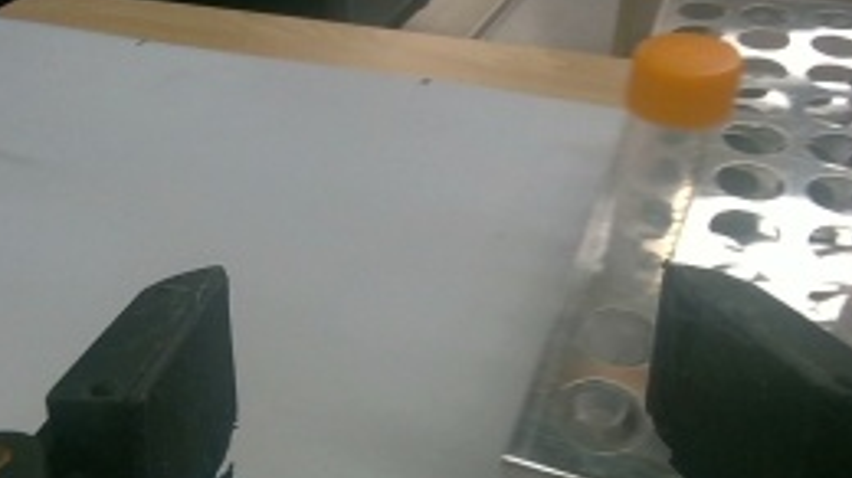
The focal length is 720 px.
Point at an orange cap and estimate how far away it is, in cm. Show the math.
Location: (686, 70)
Edges: (633, 70), (736, 91)
Apparent span = √((736 - 633)² + (91 - 70)²) = 105 px
True span ≈ 1.9 cm
Depth = focal length · true span / apparent span = 720 · 1.9 / 105 = 13.0 cm
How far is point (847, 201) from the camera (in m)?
0.19
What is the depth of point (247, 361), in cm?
26.1
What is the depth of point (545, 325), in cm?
26.3
